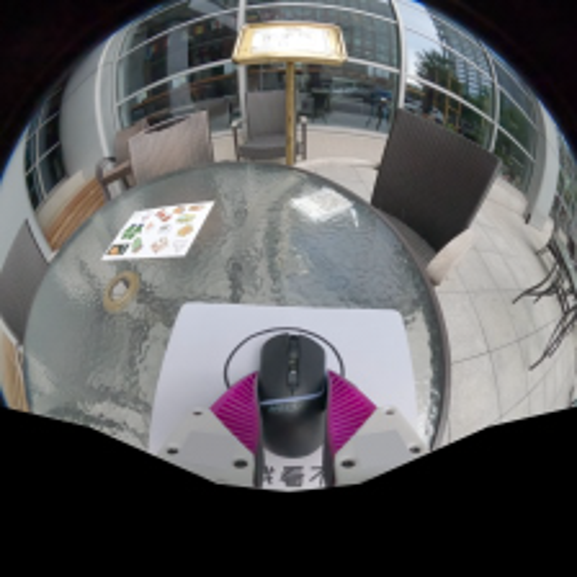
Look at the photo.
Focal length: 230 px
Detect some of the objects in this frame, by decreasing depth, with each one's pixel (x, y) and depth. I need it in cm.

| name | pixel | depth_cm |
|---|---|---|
| dark wicker chair | [266, 112] | 169.4 |
| dark wicker chair | [171, 145] | 91.9 |
| dark wicker chair | [434, 181] | 68.1 |
| white sticker sheet | [323, 204] | 38.8 |
| white sticker sheet | [171, 230] | 35.6 |
| white mouse pad | [369, 346] | 22.3 |

